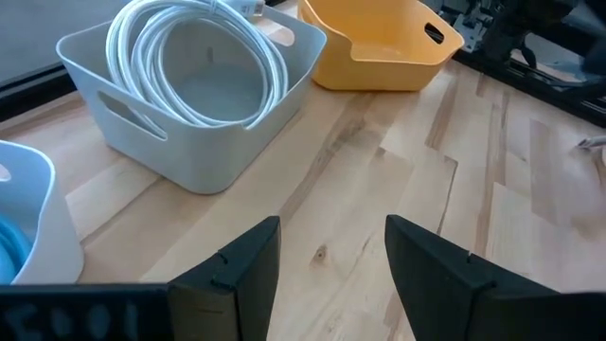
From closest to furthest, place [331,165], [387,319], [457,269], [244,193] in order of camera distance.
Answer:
[457,269] → [387,319] → [244,193] → [331,165]

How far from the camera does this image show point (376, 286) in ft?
0.759

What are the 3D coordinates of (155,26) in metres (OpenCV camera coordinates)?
(-0.121, -0.118, 0.245)

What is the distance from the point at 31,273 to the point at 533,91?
2.160 feet

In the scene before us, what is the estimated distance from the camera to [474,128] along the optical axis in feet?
1.342

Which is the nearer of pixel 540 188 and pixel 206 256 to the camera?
pixel 206 256

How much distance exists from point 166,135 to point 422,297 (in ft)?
0.646

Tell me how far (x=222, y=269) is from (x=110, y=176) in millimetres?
224

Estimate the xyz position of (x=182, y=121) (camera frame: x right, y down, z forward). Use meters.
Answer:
(-0.075, -0.032, 0.187)

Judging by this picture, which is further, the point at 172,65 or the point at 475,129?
the point at 475,129

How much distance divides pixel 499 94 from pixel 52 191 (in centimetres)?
57.4

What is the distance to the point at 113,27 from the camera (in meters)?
0.217

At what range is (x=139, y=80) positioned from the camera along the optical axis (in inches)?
8.68

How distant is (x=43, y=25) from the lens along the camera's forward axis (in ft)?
5.615

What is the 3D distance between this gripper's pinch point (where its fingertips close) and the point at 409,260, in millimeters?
31

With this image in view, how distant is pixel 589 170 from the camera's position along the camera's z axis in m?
0.402

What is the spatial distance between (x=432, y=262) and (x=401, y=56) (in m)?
0.477

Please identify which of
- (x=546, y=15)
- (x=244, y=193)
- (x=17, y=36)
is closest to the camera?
(x=244, y=193)

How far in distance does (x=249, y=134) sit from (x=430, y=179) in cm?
20.1

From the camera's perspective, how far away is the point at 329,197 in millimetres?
278

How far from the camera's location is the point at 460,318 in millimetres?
63

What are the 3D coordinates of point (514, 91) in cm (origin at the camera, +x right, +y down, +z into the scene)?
(35.3, -13.9, 51.4)

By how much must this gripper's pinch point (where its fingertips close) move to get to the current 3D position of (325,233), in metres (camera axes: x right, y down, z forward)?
(0.006, 0.030, 0.142)

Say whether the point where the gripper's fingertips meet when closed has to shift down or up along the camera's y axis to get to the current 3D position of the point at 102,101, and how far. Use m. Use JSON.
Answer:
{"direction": "up", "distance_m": 0.070}

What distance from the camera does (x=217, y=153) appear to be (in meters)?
0.213

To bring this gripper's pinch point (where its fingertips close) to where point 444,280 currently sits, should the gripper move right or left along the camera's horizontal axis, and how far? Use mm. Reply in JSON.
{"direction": "right", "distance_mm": 21}

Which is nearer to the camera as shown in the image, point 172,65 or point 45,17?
point 172,65
